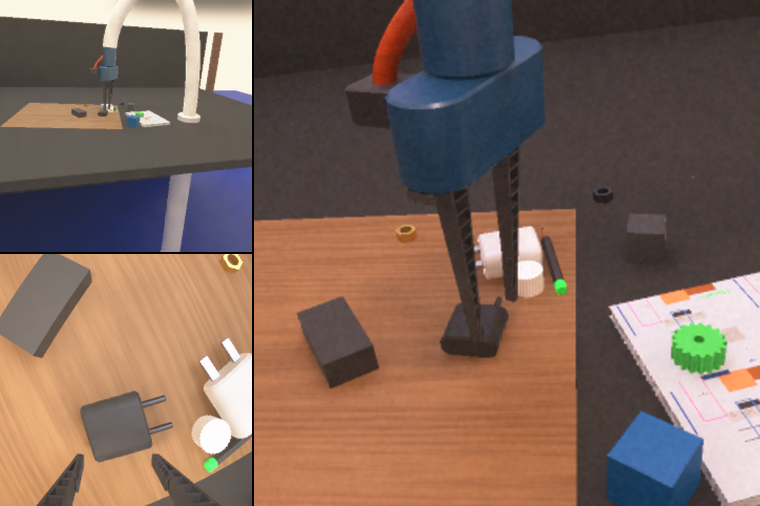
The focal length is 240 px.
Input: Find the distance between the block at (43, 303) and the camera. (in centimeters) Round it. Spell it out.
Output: Fourteen centimetres.
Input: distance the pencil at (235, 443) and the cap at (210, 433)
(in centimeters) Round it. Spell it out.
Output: Three centimetres.
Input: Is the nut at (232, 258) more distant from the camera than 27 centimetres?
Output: No.
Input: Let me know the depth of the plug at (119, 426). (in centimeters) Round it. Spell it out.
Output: Fifteen centimetres.
